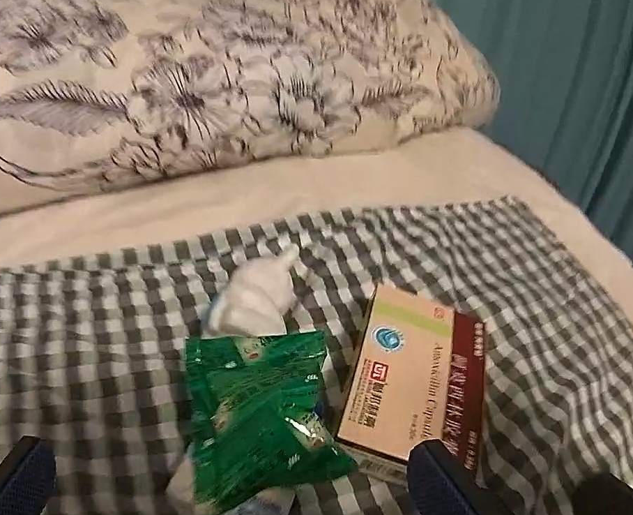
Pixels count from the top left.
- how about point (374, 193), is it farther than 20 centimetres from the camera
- yes
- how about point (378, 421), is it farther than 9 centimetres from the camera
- yes
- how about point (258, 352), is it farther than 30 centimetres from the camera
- no
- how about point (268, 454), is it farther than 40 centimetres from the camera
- no
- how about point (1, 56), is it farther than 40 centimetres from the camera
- no
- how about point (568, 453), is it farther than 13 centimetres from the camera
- yes
